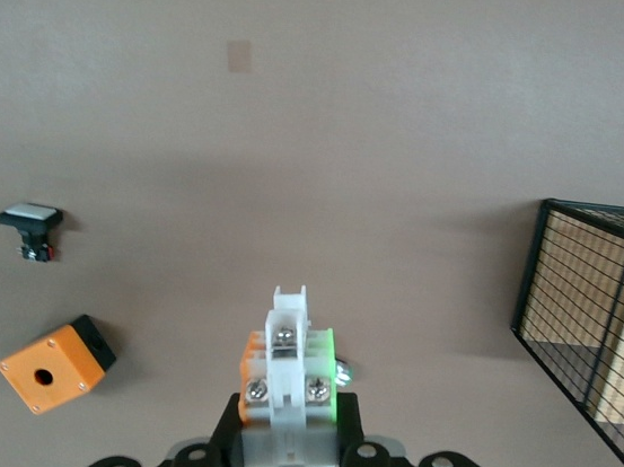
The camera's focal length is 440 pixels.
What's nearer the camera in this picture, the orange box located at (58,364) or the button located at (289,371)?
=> button
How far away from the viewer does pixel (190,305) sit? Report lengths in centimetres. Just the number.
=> 50.9
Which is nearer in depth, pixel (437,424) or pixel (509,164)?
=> pixel (509,164)
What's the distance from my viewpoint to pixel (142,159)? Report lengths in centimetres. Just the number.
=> 46.9
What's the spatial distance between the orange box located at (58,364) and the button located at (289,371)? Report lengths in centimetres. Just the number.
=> 43.7
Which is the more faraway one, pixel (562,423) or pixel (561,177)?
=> pixel (562,423)
